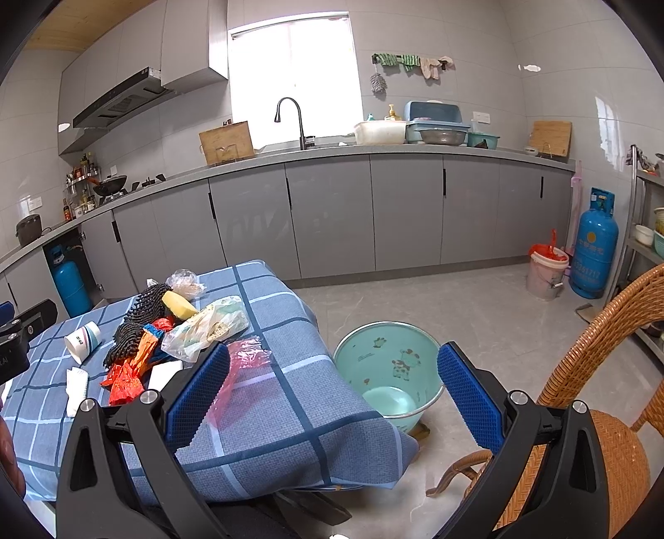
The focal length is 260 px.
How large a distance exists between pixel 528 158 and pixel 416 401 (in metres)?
1.599

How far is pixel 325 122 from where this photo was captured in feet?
5.322

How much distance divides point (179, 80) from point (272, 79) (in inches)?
26.99

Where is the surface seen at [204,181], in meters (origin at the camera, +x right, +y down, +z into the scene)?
(-0.692, -0.492, 1.204)

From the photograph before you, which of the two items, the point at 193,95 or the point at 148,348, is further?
the point at 193,95

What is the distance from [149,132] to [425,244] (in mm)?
2307

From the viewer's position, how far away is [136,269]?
4.618 feet

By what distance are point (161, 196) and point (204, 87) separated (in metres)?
0.980

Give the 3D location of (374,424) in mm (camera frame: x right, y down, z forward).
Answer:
(50, 181, 265)

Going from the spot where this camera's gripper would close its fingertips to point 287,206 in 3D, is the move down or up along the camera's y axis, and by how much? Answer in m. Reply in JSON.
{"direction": "up", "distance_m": 0.383}

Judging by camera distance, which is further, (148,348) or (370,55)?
(370,55)

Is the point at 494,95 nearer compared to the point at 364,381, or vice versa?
the point at 364,381

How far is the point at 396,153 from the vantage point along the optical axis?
3.891 feet

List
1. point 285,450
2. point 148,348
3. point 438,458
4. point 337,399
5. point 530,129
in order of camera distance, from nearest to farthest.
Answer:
point 285,450, point 337,399, point 148,348, point 438,458, point 530,129

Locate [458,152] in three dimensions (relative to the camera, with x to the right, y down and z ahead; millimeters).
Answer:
(685, -655, 1164)

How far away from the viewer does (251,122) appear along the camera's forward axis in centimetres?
158.3

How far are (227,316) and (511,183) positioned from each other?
1668mm

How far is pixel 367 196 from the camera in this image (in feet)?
4.221

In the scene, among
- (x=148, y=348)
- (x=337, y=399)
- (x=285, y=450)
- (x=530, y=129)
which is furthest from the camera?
(x=530, y=129)

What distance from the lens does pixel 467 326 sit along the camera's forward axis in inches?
42.34

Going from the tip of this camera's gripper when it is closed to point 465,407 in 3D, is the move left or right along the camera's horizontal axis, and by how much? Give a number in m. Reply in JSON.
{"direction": "right", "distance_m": 0.051}

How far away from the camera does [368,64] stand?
1.395 m

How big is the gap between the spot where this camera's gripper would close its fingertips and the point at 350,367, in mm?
446

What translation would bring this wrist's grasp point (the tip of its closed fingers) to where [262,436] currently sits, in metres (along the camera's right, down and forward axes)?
(-0.078, 0.145, 0.107)

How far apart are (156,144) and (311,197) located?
1.524 meters

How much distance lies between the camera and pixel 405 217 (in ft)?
4.408

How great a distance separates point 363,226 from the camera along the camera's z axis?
1362 millimetres
